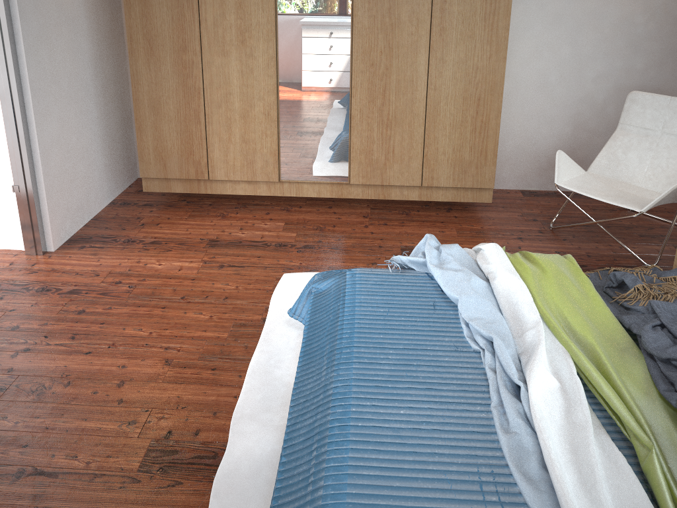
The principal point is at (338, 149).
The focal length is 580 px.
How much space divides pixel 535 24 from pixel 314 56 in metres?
1.52

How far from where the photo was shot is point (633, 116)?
3.53 meters

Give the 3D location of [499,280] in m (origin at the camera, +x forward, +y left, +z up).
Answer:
(2.15, -0.60, -0.49)

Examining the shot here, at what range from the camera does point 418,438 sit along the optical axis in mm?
1520

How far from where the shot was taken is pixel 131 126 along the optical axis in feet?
13.5

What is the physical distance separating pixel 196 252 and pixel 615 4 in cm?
302

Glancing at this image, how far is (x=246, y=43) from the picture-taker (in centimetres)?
334

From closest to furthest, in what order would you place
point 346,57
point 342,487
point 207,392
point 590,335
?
point 342,487 < point 590,335 < point 207,392 < point 346,57

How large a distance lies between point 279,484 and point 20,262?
85.8 inches

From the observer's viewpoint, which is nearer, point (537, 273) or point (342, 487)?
point (342, 487)

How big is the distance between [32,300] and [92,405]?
2.84ft

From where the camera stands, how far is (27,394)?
209cm

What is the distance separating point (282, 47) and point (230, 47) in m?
0.30

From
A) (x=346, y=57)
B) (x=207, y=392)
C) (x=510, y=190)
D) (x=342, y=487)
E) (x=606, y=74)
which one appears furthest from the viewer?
(x=510, y=190)

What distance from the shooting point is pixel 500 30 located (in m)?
3.23

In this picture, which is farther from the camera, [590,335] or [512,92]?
[512,92]

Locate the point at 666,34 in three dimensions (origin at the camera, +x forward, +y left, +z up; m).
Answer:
(3.76, -2.13, 0.75)

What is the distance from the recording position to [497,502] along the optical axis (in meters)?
1.34

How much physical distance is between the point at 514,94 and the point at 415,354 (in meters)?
2.50

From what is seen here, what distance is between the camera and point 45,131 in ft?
9.95

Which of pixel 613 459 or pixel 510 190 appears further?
pixel 510 190

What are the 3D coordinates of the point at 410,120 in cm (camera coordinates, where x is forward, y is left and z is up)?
(341, -43, 17)

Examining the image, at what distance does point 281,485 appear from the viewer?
4.85 feet
